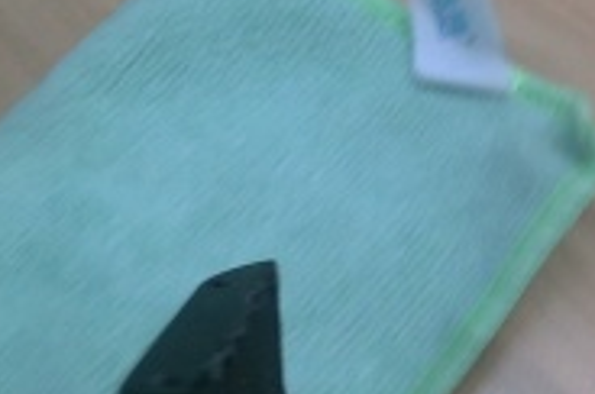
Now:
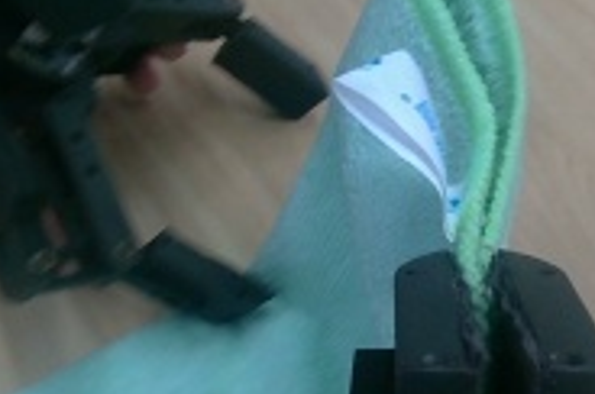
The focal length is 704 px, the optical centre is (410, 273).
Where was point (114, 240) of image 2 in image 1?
moved
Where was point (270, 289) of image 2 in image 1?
out of view
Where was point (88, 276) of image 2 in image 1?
moved
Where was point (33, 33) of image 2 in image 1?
out of view
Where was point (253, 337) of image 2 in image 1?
out of view
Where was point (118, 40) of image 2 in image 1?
out of view
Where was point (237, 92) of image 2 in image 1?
out of view
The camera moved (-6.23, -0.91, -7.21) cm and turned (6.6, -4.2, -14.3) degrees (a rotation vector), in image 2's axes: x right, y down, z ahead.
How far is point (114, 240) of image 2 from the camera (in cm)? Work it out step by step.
Match in image 1: it moved, so can't triangulate
Depth by eye ≈ 19.0 cm
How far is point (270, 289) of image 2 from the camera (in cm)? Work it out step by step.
Match in image 1: out of view, so can't triangulate
Depth by eye ≈ 22.4 cm
